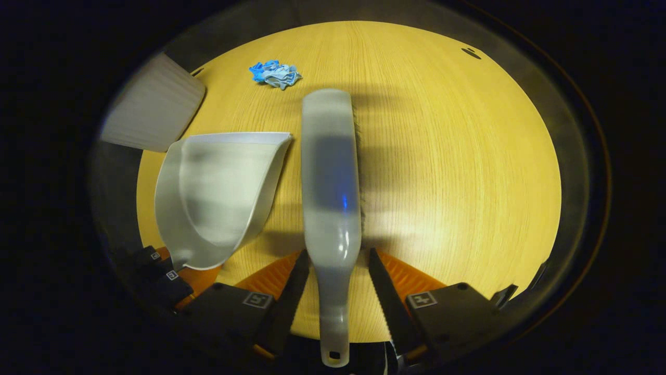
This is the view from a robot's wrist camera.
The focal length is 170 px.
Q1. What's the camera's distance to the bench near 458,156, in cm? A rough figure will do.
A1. Approximately 14 centimeters.

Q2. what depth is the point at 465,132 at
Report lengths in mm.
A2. The depth is 135 millimeters.

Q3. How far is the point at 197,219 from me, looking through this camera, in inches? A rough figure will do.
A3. 7 inches or so.

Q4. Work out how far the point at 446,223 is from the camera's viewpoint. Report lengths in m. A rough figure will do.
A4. 0.14 meters or so.

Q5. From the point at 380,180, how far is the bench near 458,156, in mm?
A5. approx 95 millimeters

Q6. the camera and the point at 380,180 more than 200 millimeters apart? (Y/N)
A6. N

